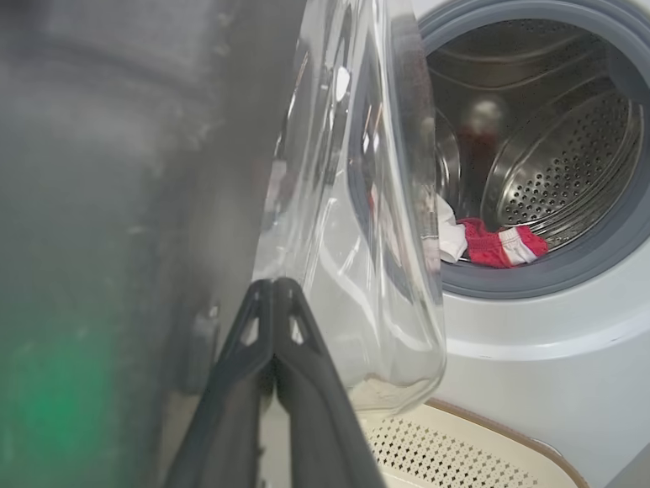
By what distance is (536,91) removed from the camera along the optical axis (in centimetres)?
75.4

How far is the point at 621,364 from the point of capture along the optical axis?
51.6 cm

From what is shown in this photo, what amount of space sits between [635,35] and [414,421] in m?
0.53

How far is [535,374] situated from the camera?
0.55 metres

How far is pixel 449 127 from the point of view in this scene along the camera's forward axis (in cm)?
81.4

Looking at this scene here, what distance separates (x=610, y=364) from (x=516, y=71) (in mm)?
494

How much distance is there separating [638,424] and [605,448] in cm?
5.7

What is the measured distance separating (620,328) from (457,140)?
0.44 m

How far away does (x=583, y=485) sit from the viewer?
0.53 m

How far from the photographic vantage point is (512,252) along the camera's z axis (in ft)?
1.89

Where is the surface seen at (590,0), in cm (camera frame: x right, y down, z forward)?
(24.6, -22.6, 40.4)

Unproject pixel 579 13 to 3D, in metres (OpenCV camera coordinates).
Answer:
(0.239, -0.217, 0.409)

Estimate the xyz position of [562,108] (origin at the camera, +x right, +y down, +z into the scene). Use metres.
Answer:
(0.406, -0.231, 0.750)

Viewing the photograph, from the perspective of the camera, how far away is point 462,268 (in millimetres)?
579

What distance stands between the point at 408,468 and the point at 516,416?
0.18m

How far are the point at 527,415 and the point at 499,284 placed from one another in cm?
19.7

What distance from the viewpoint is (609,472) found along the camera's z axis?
1.915 ft

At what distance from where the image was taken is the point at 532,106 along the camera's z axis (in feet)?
2.52
